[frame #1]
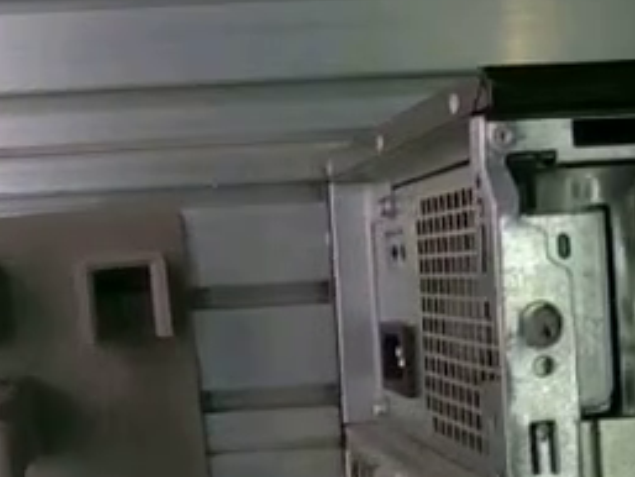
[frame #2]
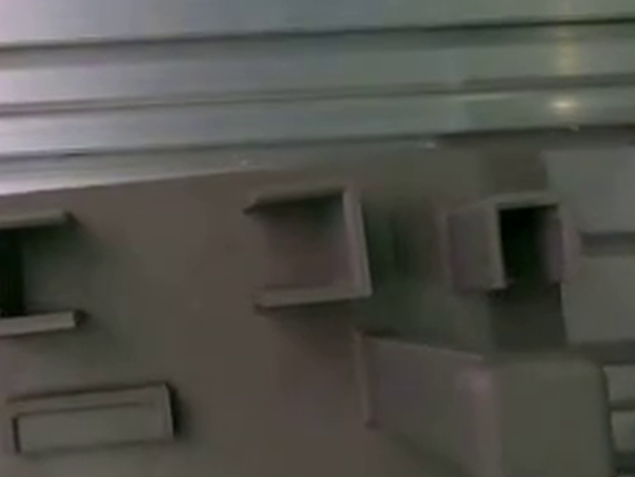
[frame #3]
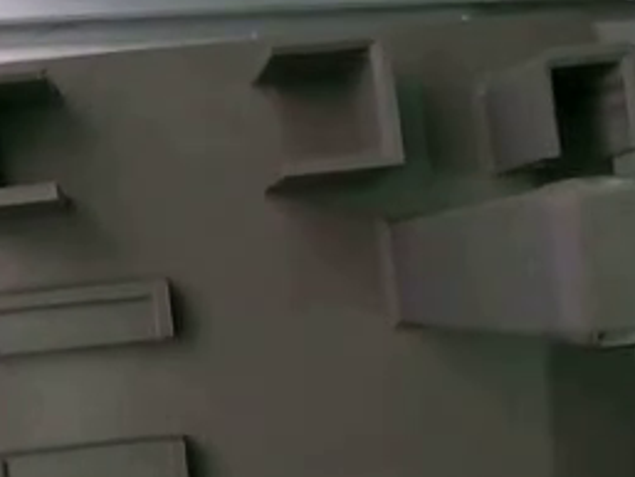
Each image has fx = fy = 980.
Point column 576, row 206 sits 17.4 centimetres from the camera.
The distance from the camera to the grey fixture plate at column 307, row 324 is 30.4 centimetres.
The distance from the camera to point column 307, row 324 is 30.4 centimetres.
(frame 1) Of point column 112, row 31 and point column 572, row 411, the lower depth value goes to point column 572, row 411.
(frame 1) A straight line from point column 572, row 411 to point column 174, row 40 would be 22.3 centimetres long.
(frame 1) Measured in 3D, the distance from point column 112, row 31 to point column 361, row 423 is 17.8 centimetres.
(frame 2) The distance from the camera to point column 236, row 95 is 35.4 centimetres.
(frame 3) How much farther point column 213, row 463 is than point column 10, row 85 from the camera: 3.9 centimetres.
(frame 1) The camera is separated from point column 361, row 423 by 37.4 centimetres.
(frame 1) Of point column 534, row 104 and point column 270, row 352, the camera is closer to point column 534, row 104.
